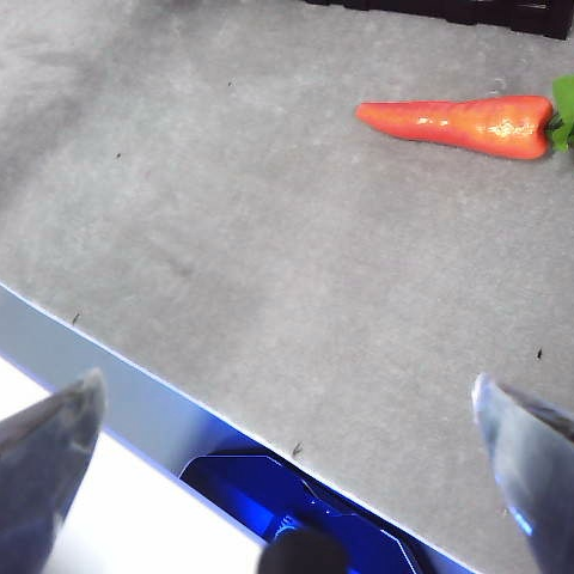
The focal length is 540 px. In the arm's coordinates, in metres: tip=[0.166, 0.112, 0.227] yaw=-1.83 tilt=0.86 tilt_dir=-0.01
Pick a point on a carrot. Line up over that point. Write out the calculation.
Carrot: pixel (508, 126)
Where the gripper would land: (388, 484)
Error right in the image ≈ 0.096 m
Error up in the image ≈ 0.214 m
Image right, in the arm's axes = (cos(yaw), sin(yaw)) = (cos(-1.83), sin(-1.83)) = (-0.256, -0.967)
Image up, in the arm's axes = (-sin(yaw), cos(yaw)) = (0.967, -0.256)
Move = error right × image right + error up × image up = 0.096 × (-0.256, -0.967) + 0.214 × (0.967, -0.256) = (0.182, -0.148) m
Goal = tip + move = (0.166, 0.112) + (0.182, -0.148) = (0.348, -0.036) m
Length of the move = √(0.182² + (-0.148)²) = 0.235 m
Lined up to begin with (within 0.02 m)? 0.235 ≥ 0.02, so no
